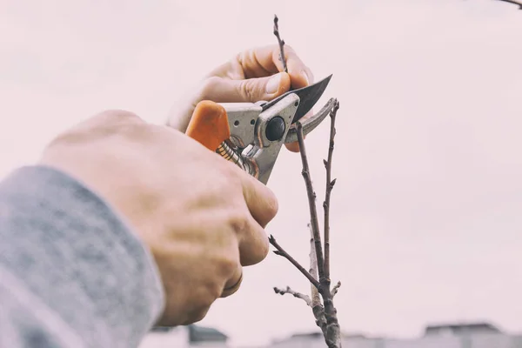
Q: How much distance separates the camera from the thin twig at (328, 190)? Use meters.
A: 0.633 m.
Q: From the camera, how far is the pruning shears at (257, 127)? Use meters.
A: 0.606 m.
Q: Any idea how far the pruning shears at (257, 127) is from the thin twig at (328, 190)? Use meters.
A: 0.074 m.
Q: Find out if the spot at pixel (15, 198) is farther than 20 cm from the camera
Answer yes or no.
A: Yes.
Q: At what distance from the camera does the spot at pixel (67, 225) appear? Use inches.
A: 14.3 in.
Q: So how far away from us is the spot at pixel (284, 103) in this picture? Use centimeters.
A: 62.4 cm.
